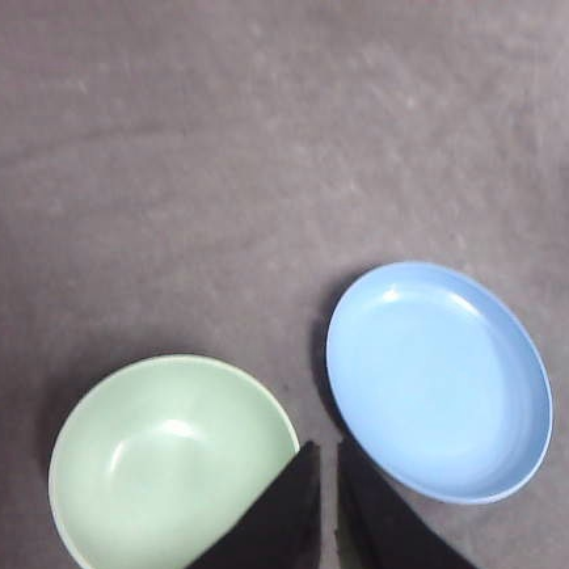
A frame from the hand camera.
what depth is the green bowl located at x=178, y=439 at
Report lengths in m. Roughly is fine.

0.39 metres

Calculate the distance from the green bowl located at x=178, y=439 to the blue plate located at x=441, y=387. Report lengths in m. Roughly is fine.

0.21 metres

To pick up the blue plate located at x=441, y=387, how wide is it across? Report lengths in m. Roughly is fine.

0.20 metres

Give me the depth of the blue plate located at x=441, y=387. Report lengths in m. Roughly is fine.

0.48 metres

